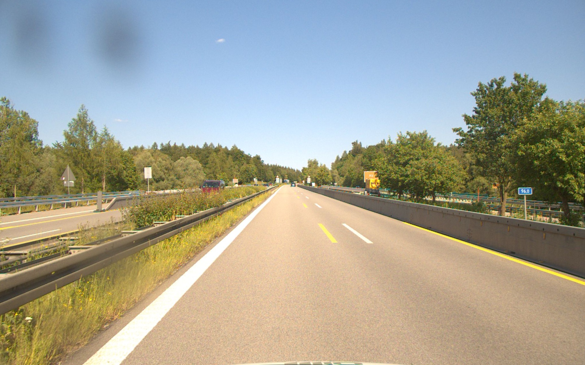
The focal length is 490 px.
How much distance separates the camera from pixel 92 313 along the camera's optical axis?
16.0 feet

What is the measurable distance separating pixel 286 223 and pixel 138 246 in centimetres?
1085

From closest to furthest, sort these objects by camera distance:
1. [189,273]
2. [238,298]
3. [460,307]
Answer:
[460,307]
[238,298]
[189,273]

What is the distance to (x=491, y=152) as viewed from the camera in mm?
29387

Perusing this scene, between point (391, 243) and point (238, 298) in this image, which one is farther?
point (391, 243)

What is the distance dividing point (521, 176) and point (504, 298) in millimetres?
17500

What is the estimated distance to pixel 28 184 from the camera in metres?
62.6

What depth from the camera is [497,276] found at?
8.13m

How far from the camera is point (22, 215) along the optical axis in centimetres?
2741

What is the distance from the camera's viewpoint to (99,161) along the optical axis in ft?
189

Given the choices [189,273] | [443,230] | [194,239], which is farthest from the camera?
[443,230]

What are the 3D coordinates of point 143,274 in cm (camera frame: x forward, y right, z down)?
(695, -218, 128)

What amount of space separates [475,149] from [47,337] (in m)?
29.5

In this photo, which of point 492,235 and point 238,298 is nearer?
point 238,298

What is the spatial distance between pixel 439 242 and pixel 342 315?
7629 millimetres

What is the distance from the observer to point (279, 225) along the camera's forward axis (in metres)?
17.5

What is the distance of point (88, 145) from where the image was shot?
5686cm

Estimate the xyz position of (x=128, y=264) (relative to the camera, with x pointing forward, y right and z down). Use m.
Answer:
(7.35, -2.53, 1.22)

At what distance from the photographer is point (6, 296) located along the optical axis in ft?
13.4

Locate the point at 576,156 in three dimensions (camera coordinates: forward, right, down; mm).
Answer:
(18769, 10671, -849)

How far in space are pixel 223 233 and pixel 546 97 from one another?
21.0 metres

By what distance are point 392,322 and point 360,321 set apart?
35 cm

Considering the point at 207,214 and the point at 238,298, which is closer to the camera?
the point at 238,298
